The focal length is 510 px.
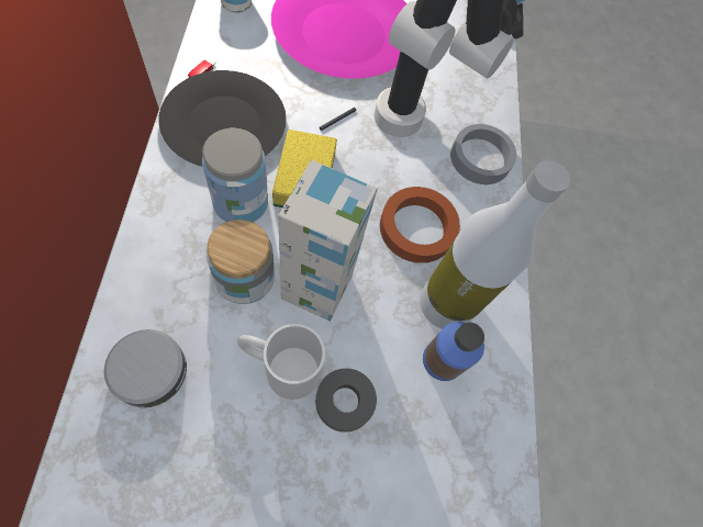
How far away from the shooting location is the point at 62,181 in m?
1.084

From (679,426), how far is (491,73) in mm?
1473

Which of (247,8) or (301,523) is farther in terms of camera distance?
(247,8)

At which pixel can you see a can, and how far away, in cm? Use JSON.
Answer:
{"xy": [145, 368], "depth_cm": 57.2}

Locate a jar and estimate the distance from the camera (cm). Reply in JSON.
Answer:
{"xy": [235, 175], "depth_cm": 59.2}

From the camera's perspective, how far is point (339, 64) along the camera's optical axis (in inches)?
32.89

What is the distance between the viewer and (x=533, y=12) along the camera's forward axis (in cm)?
237.1

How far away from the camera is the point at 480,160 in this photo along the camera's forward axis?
792mm

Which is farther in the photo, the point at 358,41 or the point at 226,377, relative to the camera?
the point at 358,41

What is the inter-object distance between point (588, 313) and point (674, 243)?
1.642 ft

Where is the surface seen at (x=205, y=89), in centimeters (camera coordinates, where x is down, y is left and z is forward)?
(-26.6, 22.2, 77.7)

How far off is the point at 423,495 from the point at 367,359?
168 millimetres

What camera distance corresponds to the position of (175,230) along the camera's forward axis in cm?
68.5

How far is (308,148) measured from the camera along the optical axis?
2.363ft

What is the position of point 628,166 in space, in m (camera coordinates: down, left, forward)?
(-0.391, -1.115, 2.048)

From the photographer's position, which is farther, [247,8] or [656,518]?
[656,518]

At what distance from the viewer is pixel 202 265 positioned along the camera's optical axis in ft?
2.193

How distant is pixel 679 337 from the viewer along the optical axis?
1753 mm

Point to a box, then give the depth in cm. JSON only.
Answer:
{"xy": [322, 237], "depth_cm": 46.6}

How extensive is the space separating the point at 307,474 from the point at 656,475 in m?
1.436
